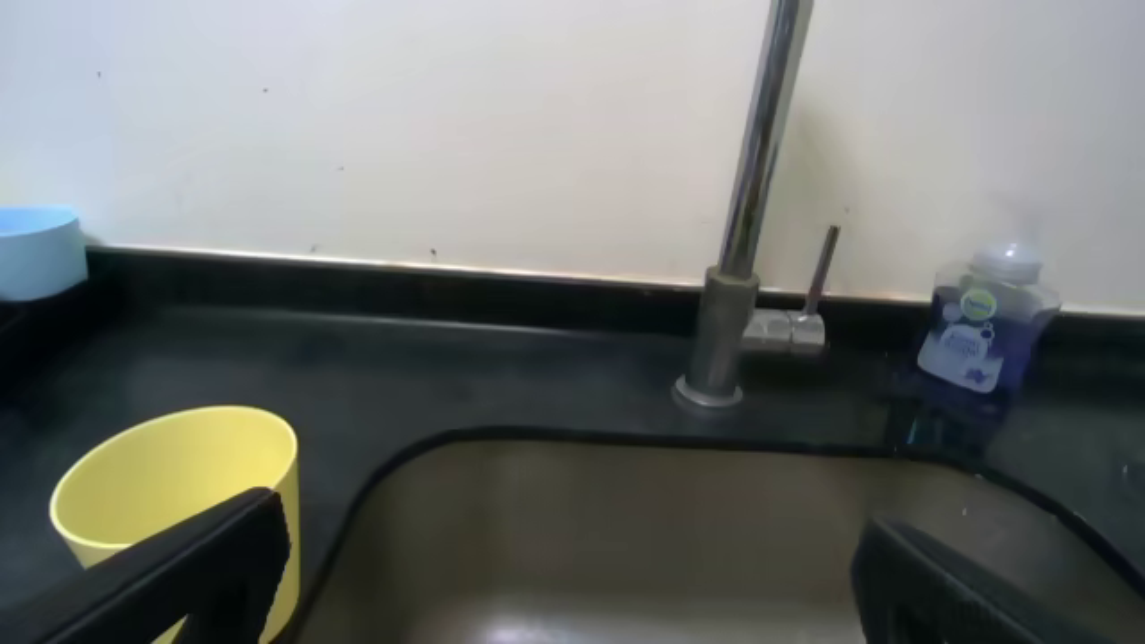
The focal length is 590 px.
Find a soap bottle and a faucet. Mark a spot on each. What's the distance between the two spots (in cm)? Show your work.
Soap bottle: at (992, 305), depth: about 42.1 cm
Faucet: at (737, 328), depth: about 39.7 cm
Gap across the image: about 19.3 cm
Depth gap = 42.1 - 39.7 = 2.4 cm
Straight-line distance = sqrt(gap across the image^2 + depth gap^2) = sqrt(19.3^2 + 2.4^2) = 19.4 cm
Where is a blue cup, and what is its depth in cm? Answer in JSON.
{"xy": [42, 238], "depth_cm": 40.2}
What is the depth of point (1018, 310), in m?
0.423
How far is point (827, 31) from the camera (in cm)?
41.6
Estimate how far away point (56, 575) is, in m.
0.265
